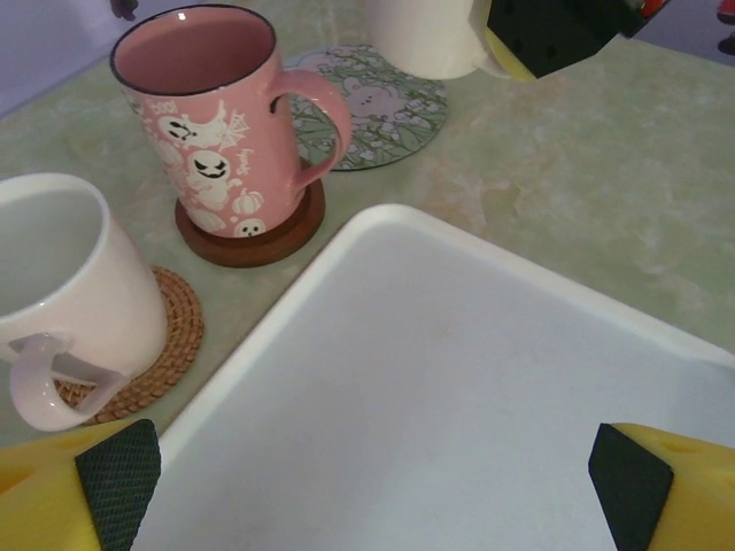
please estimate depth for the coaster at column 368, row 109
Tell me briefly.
The camera is separated from the coaster at column 368, row 109 by 402 mm.

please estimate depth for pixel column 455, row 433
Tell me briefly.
The camera is separated from pixel column 455, row 433 by 245 mm.

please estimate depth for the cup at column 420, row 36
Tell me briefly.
The camera is separated from the cup at column 420, row 36 by 243 mm.

